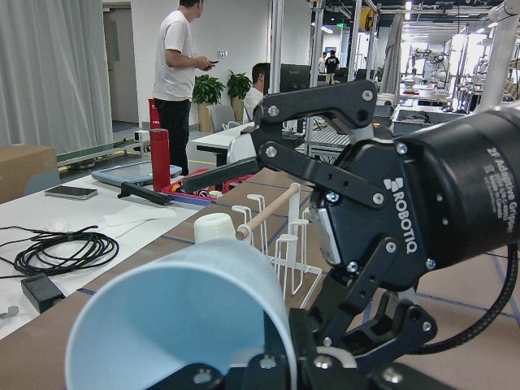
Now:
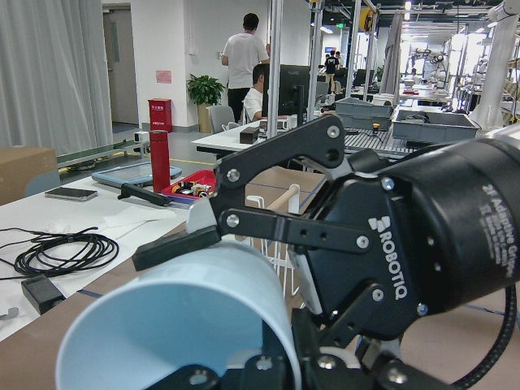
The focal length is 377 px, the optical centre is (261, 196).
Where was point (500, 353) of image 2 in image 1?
moved
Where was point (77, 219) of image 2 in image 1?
[77, 218]
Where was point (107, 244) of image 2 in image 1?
[107, 242]
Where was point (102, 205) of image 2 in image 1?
[102, 203]
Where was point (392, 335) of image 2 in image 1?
moved
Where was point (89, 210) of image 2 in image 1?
[89, 208]
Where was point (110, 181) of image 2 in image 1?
[110, 180]
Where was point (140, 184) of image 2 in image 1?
[140, 182]
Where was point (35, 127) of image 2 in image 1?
[35, 126]
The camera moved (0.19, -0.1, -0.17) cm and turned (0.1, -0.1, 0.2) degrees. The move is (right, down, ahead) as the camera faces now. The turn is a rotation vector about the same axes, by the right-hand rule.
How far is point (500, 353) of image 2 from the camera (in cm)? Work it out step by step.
In image 1: it moved, so can't triangulate
Depth ≈ 22.3 cm
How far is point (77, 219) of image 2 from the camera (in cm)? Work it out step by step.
In image 1: (77, 218)
Lens distortion: small
Without the rotation = (77, 218) rotated by (-0.1, 0.1, -0.2) degrees = (78, 219)
Parallax in x = 78 − 77 = 1 px, too small to triangulate
Depth ≈ 112.6 cm
